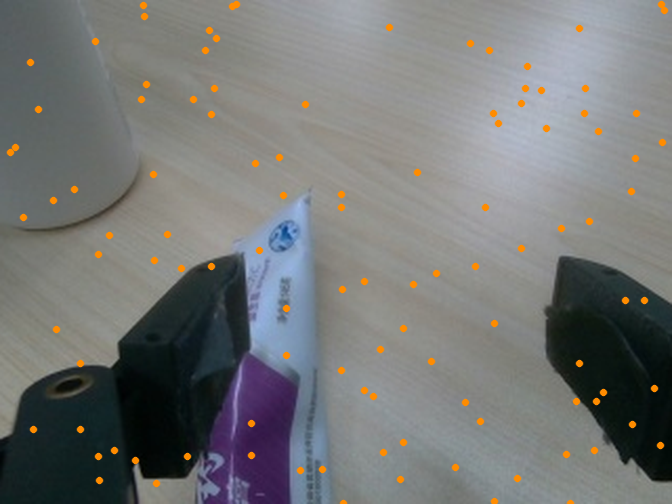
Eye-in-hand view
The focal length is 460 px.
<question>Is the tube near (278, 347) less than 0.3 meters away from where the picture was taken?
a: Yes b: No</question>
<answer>a</answer>
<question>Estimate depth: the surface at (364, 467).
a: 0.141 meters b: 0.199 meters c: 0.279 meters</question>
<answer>a</answer>
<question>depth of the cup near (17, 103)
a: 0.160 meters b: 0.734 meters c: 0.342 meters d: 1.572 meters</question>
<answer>a</answer>
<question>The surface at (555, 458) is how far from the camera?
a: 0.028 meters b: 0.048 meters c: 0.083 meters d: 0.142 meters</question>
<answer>d</answer>
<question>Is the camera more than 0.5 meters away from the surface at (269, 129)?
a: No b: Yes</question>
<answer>a</answer>
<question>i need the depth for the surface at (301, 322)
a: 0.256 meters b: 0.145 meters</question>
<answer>b</answer>
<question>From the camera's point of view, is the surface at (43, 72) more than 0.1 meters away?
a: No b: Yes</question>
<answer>b</answer>
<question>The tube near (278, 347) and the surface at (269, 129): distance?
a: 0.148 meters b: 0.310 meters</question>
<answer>a</answer>
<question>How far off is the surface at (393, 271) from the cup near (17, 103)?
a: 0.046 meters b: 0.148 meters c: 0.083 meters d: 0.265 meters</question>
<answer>b</answer>
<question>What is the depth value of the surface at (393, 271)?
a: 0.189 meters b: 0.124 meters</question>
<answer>a</answer>
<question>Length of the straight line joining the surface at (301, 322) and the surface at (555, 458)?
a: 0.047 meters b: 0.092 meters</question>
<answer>b</answer>
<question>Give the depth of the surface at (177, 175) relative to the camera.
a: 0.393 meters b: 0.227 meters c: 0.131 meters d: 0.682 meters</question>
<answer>b</answer>
